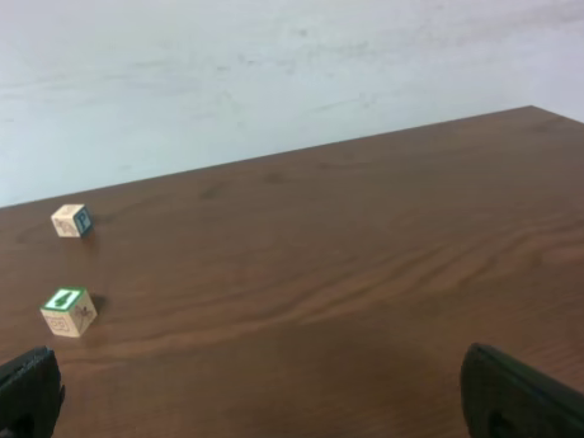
The real-world width of the block at (x=70, y=312) is close to 1.7 inches.
